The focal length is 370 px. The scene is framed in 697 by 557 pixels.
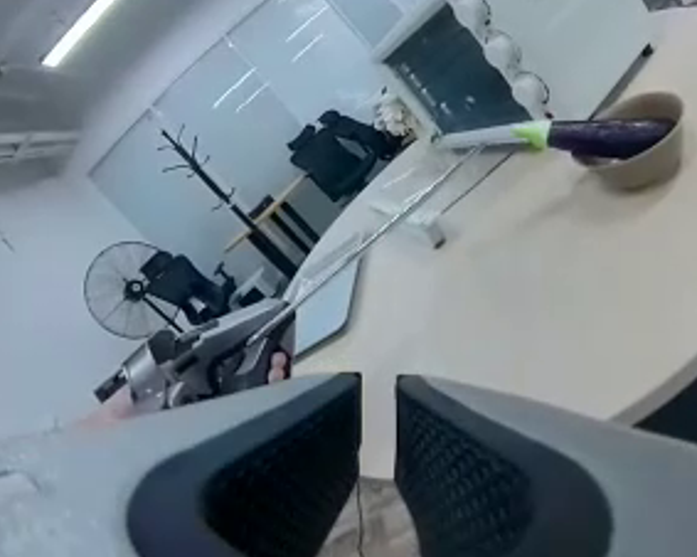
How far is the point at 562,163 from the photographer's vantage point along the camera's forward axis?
1.303 feet

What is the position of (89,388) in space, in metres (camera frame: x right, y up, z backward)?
(-1.974, -0.915, -2.633)

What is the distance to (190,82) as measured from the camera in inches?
135.79

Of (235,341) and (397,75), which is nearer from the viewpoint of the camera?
(235,341)

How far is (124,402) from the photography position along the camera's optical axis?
0.281m

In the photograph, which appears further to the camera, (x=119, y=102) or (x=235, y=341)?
(x=119, y=102)

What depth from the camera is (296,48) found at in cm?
340.5

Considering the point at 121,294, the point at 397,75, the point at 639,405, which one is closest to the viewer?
the point at 639,405

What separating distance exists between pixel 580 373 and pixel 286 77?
401.0 cm

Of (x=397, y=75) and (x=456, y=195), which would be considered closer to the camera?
(x=456, y=195)

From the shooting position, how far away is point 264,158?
3792 mm

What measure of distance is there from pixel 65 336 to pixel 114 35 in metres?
3.089

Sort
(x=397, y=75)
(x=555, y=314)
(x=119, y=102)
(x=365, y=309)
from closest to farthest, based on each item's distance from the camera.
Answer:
1. (x=555, y=314)
2. (x=365, y=309)
3. (x=397, y=75)
4. (x=119, y=102)

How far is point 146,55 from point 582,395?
4.548 metres

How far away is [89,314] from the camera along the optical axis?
3033 millimetres

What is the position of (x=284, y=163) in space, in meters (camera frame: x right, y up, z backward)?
(-0.703, 1.205, -3.825)

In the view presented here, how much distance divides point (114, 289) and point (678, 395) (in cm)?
348.0

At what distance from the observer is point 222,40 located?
10.868 feet

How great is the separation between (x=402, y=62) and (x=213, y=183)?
7.754 ft

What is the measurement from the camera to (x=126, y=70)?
10.887ft

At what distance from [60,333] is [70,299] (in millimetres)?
391

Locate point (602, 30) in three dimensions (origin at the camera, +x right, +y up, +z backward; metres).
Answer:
(0.330, 0.306, -0.345)

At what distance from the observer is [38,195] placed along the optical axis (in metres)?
3.126
